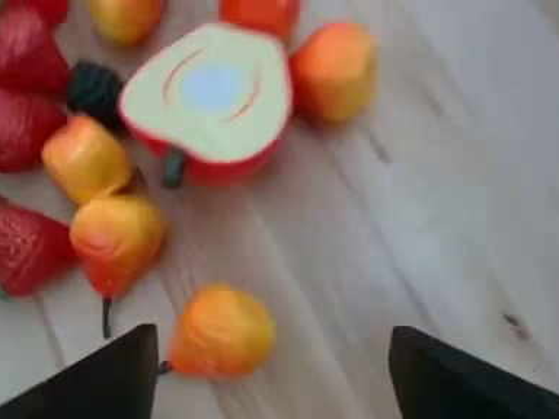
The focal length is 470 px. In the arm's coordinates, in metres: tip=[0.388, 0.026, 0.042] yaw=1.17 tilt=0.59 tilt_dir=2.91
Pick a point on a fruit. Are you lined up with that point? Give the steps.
Fruit: pixel (335, 63)
Where the gripper would land: (280, 352)
Error right in the image ≈ 0.020 m
Error up in the image ≈ 0.091 m
Image right, in the arm's axes = (cos(yaw), sin(yaw)) = (cos(1.17), sin(1.17)) = (0.390, 0.921)
Image up, in the arm's axes = (-sin(yaw), cos(yaw)) = (-0.921, 0.390)
Move = error right × image right + error up × image up = 0.020 × (0.390, 0.921) + 0.091 × (-0.921, 0.390) = (-0.076, 0.054) m
Target = tip + move = (0.388, 0.026) + (-0.076, 0.054) = (0.312, 0.080) m
Length of the move = √((-0.076)² + 0.054²) = 0.093 m
Lined up (within 0.02 m)? 0.093 ≥ 0.02, so no
